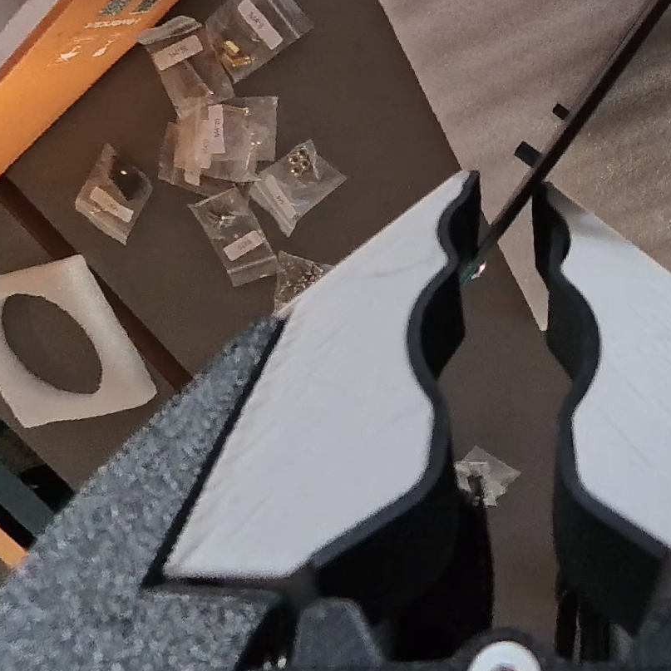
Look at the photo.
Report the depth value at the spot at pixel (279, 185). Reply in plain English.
That's 17.3 in.
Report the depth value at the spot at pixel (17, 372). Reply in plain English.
That's 23.9 in.
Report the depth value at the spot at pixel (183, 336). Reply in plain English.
That's 21.3 in.
